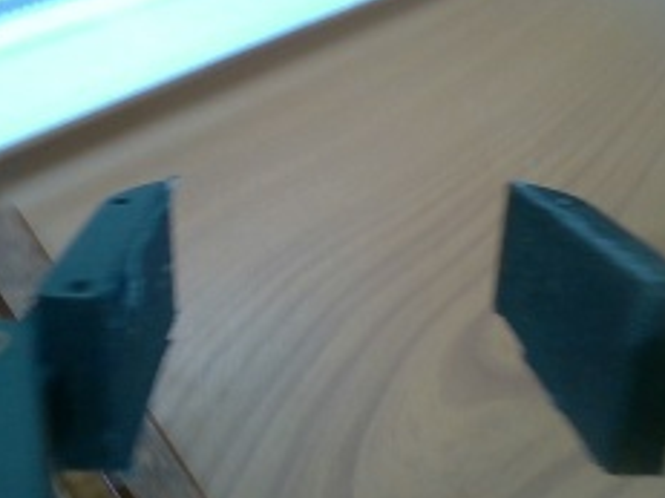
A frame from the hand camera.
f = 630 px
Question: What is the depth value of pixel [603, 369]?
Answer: 3.3 in

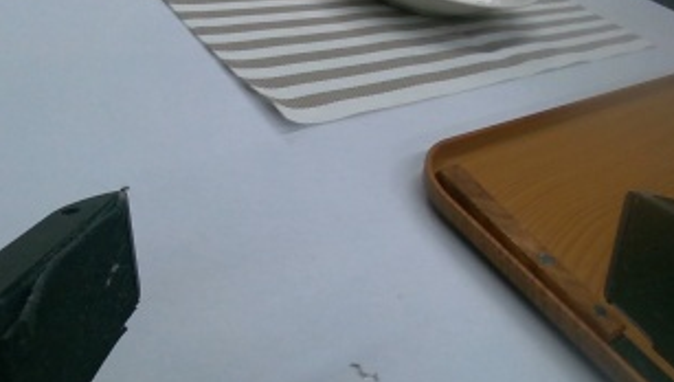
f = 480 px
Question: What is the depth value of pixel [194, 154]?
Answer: 8.5 in

